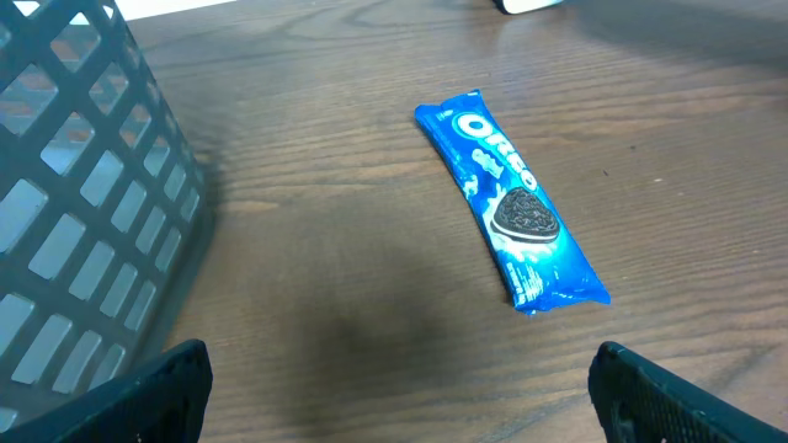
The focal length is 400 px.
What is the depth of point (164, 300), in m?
0.25
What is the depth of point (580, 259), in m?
0.25
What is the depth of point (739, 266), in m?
0.26
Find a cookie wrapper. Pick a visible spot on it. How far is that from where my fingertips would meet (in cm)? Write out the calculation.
Where the fingertips would meet: at (392, 363), depth ≈ 9.5 cm
Cookie wrapper: at (550, 278), depth ≈ 24.2 cm
Forward = object depth - fingertip depth = 24.2 - 9.5 = 14.7 cm
Right of the fingertips ≈ 9.4 cm
Down from the fingertips ≈ 0.1 cm
Total distance = √(forward² + right² + down²) = √(14.7² + 9.4² + 0.1²) = 17.4 cm
